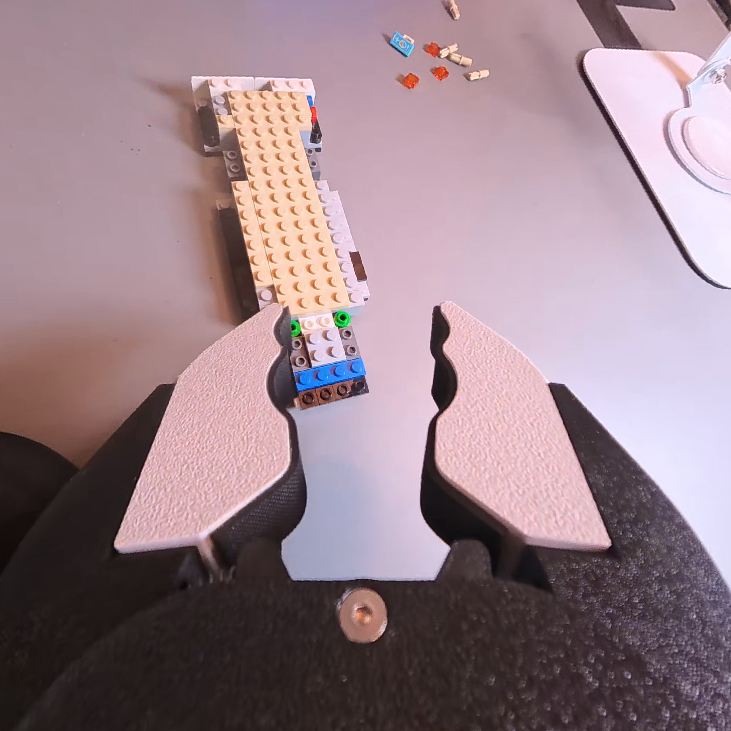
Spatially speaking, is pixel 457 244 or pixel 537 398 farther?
pixel 457 244

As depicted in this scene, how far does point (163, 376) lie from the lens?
0.575ft

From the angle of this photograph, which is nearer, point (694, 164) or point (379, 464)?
point (379, 464)

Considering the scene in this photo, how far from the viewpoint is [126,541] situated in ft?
0.209

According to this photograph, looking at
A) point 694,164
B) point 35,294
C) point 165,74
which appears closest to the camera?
point 35,294

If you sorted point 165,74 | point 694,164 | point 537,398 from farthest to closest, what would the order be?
point 694,164 > point 165,74 > point 537,398

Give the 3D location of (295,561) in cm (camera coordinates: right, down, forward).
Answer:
(-2.8, 7.9, 17.1)

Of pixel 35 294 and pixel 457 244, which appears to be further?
pixel 457 244

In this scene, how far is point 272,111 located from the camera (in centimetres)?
20.2

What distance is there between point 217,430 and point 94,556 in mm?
27

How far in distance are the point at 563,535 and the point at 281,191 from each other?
0.184 m

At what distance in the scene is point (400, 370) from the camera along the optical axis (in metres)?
0.205

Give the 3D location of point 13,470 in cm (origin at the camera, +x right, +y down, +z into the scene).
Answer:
(-12.2, 3.6, 14.3)

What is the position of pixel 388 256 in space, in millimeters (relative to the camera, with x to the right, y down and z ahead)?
(13, -61, 221)

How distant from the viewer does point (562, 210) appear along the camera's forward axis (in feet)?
0.869

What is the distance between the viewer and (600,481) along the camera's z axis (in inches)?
2.85

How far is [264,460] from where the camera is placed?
7.6 centimetres

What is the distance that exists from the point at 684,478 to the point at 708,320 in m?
0.115

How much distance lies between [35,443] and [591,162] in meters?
0.366

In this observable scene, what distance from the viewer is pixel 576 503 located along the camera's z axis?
0.227 ft

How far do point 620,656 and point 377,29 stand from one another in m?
0.348

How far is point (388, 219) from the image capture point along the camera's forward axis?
227 millimetres

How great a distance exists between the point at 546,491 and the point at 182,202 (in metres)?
0.205
